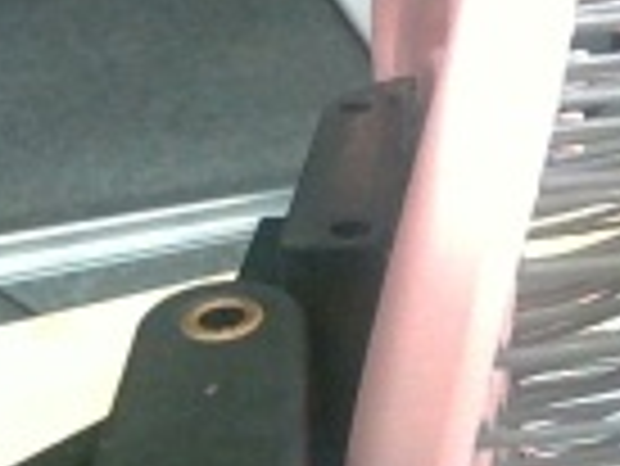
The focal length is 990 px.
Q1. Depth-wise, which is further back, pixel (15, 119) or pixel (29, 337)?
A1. pixel (15, 119)

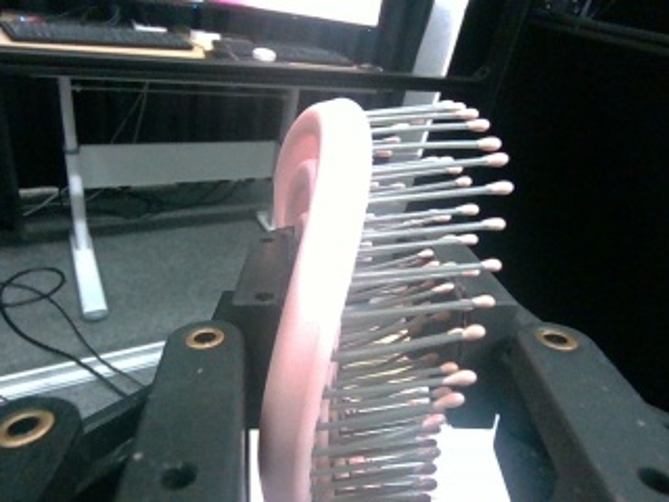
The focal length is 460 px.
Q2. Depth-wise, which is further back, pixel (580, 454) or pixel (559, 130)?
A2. pixel (559, 130)

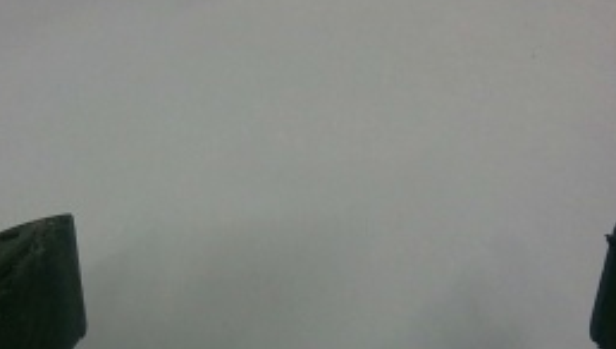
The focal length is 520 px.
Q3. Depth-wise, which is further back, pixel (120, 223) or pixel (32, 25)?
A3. pixel (32, 25)

